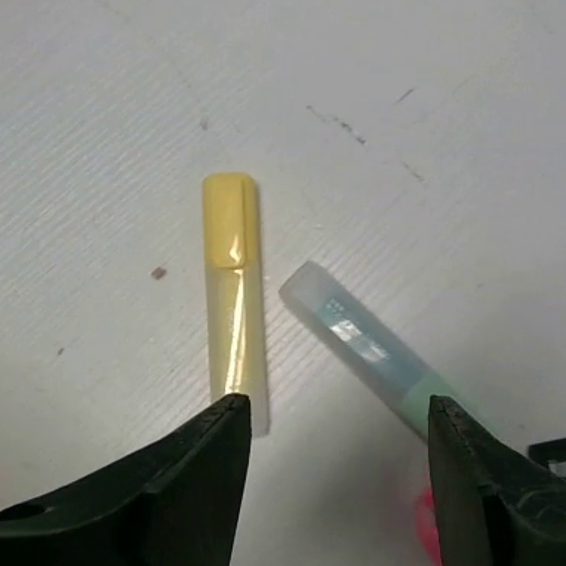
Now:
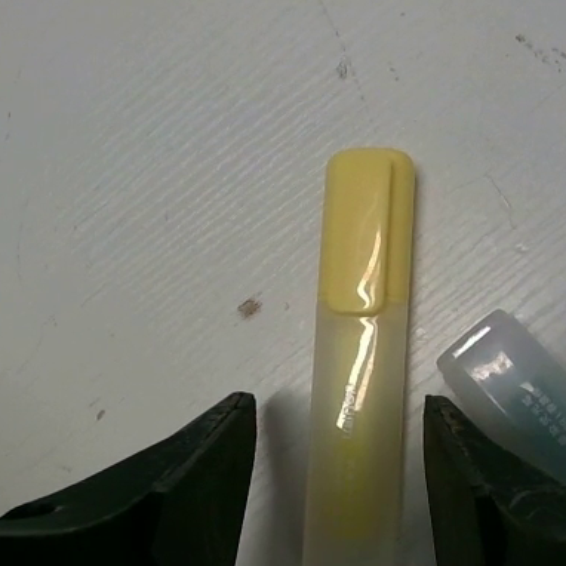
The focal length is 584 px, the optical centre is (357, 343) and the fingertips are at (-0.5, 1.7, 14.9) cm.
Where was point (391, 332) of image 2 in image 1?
[251, 279]
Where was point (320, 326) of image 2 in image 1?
[209, 279]
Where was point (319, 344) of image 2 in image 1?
[209, 289]
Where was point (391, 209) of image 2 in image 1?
[244, 208]
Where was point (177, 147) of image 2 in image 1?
[96, 173]
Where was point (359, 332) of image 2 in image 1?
[233, 279]
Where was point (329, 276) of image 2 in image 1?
[212, 247]
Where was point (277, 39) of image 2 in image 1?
[159, 103]
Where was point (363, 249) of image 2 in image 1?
[230, 231]
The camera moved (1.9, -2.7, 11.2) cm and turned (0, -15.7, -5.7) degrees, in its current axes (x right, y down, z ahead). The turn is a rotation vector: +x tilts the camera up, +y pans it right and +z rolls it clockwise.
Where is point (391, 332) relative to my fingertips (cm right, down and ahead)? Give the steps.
Match in image 1: (251, 279)
Lens distortion: small
With the camera's turn undone = (251, 279) rotated by (0, 15.7, 5.7) degrees = (419, 277)
Disparity in y = 277 - 332 = -55 px
Pixels from centre = 277 - 343 = -66 px
Depth = (focal length × move down - pixels from centre × move ahead) / disparity = (584 × (-2.7) - (-66) × 11.2) / (-55) = (-1576.8 - (-739.2)) / (-55) = -837.6 / (-55) = 15.2 cm
Right of the camera = (x - centre x) × depth / focal length = (391 - 357) × 15.2 / 584 = 0.9 cm
Down from the camera = (y - centre y) × depth / focal length = (332 - 343) × 15.2 / 584 = -0.3 cm
From the fingertips = (right, down, depth) - fingertips = (0.9, -0.3, 15.2) - (-0.5, 1.7, 14.9) = (1.4, -2.0, 0.3) cm
Between the fingers? no
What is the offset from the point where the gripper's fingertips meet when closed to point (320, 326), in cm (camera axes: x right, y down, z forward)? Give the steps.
Match in image 1: (209, 279)
Lens distortion: small
With the camera's turn undone = (209, 279) rotated by (0, 15.7, 5.7) degrees = (379, 275)
Disparity in x = 379 - 320 = 59 px
Pixels from centre = 379 - 357 = 22 px
Depth = (focal length × move right - pixels from centre × move ahead) / disparity = (584 × 1.9 - 22 × 11.2) / 59 = (1109.6 - 246.4) / 59 = 863.2 / 59 = 14.6 cm
Right of the camera = (x - centre x) × depth / focal length = (320 - 357) × 14.6 / 584 = -0.9 cm
Down from the camera = (y - centre y) × depth / focal length = (326 - 343) × 14.6 / 584 = -0.4 cm
From the fingertips = (right, down, depth) - fingertips = (-0.9, -0.4, 14.6) - (-0.5, 1.7, 14.9) = (-0.4, -2.1, -0.3) cm
Between the fingers? maybe
